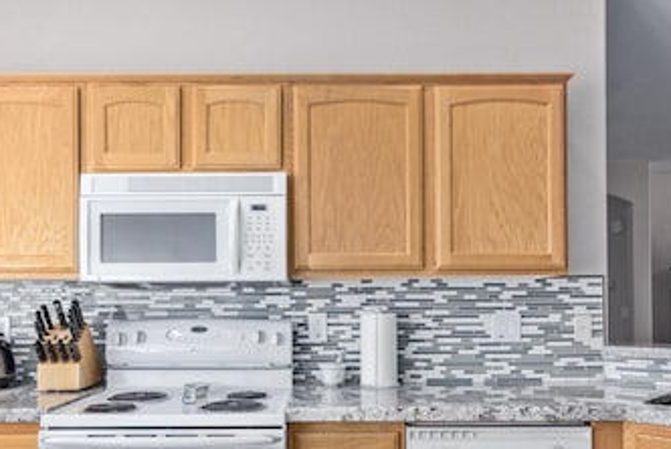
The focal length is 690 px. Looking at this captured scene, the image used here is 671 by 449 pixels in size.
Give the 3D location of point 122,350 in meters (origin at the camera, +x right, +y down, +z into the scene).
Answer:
(-0.83, 0.49, 2.60)

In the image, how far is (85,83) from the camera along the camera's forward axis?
2482mm

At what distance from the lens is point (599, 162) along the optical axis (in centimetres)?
281

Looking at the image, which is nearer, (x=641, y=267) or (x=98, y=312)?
(x=98, y=312)

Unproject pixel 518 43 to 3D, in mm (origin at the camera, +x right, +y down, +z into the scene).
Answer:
(726, -710, 2869)

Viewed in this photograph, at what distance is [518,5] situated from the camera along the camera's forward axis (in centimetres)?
289

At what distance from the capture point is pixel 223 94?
2487 millimetres

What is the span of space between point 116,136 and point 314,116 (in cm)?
71

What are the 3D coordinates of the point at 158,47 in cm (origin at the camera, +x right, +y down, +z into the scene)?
(-71, -70, 283)

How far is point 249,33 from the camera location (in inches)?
112

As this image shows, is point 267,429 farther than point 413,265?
No

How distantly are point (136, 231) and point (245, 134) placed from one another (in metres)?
0.52

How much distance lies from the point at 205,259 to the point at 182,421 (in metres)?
0.62

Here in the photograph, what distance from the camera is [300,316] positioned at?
8.87 ft

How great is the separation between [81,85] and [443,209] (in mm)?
1357

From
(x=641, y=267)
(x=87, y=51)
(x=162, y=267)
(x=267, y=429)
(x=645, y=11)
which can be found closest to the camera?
(x=267, y=429)

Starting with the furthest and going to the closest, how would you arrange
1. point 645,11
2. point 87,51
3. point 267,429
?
point 645,11
point 87,51
point 267,429

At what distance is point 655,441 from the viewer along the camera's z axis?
202cm

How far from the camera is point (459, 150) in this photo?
8.19 ft

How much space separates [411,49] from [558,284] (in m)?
1.11

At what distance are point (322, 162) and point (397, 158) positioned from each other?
27 cm

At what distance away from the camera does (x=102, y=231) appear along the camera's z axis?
238 cm
